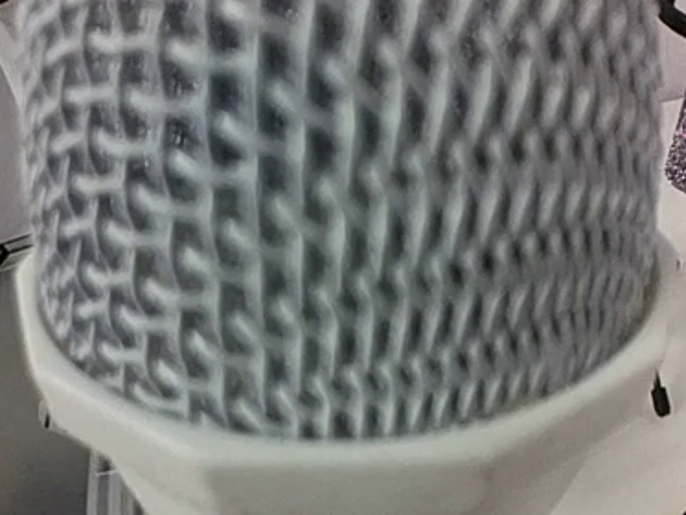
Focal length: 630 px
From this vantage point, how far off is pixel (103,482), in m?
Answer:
0.454 m or so.
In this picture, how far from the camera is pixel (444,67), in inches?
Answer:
Estimated at 1.5 in.
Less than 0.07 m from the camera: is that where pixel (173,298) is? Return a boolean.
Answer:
True
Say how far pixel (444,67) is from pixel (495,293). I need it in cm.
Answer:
They're about 1.6 cm apart.
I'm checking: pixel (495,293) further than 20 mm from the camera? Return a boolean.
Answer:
True
